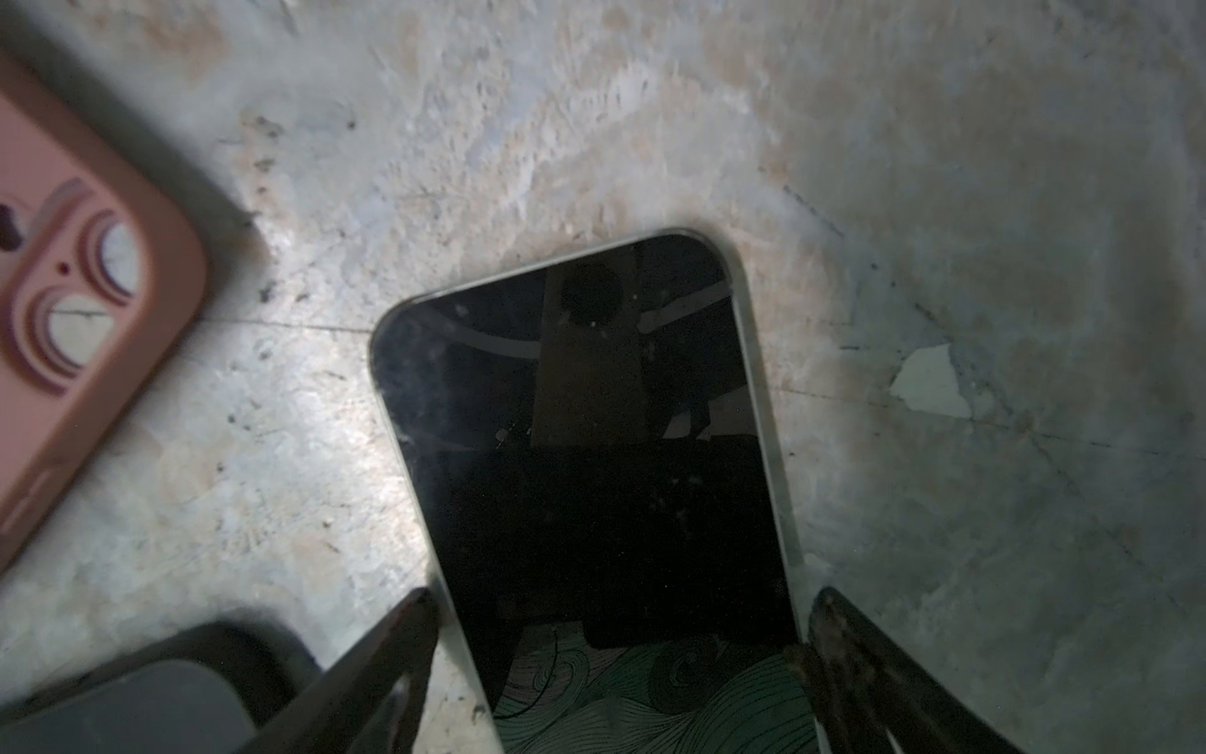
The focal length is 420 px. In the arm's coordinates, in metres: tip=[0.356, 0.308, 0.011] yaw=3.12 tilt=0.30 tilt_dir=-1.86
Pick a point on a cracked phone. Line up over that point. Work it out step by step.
Cracked phone: at (571, 388)
Going straight down, the gripper lands at: (615, 612)
Gap right in the picture ~ -0.009 m
Gap up in the picture ~ 0.048 m
Picture right, in the arm's axes = (cos(yaw), sin(yaw)) = (cos(3.12), sin(3.12)) = (-1.000, 0.022)
Picture up, in the arm's axes = (-sin(yaw), cos(yaw)) = (-0.022, -1.000)
Move = gap right * picture right + gap up * picture up = -0.009 * (-1.000, 0.022) + 0.048 * (-0.022, -1.000) = (0.008, -0.048) m
Goal = tip + move = (0.356, 0.308) + (0.008, -0.048) = (0.364, 0.260) m
Length of the move = sqrt(0.008**2 + (-0.048)**2) = 0.049 m
Lined up before the move (within 0.02 m)? 0.049 >= 0.02, so no
